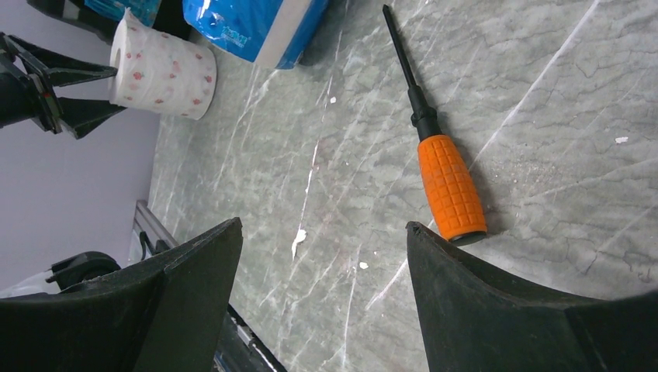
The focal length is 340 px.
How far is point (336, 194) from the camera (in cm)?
28.4
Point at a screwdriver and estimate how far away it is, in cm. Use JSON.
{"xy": [451, 193], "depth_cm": 18.2}
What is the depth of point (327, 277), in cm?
28.6
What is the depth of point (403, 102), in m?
0.24
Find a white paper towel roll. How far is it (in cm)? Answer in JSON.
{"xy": [163, 81], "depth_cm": 43.6}
